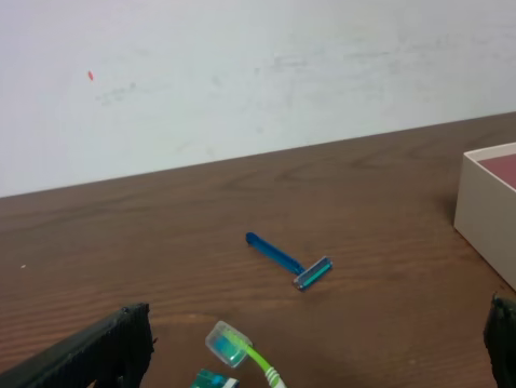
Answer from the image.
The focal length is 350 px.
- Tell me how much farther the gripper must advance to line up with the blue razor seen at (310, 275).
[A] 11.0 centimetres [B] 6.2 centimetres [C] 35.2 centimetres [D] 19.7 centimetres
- D
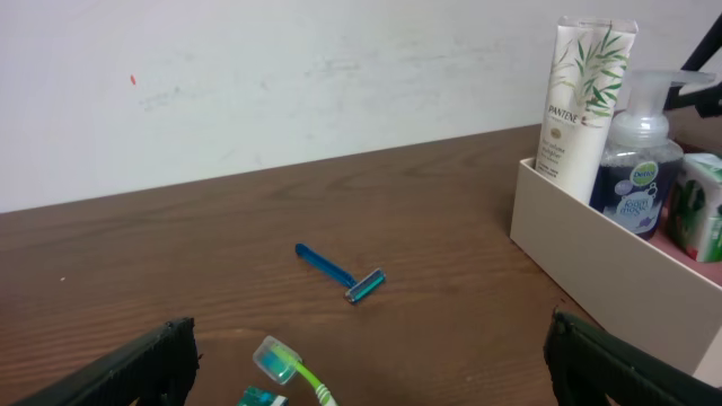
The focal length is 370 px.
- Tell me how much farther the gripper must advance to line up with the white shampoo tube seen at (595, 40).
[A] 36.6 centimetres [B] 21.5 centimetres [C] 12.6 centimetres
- B
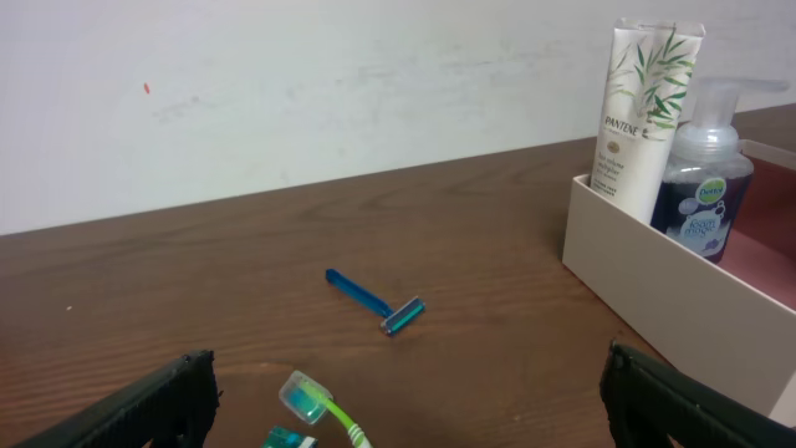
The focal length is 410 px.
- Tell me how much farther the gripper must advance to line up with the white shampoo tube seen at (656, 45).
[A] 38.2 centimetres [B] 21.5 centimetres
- B
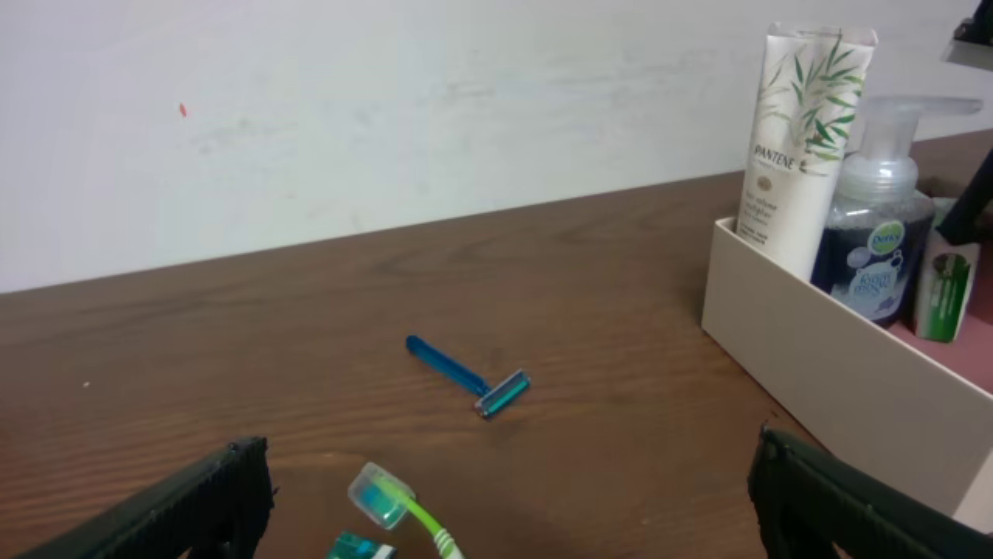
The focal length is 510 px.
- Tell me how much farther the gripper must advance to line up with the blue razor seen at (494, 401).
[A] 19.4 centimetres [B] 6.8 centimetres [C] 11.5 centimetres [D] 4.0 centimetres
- A
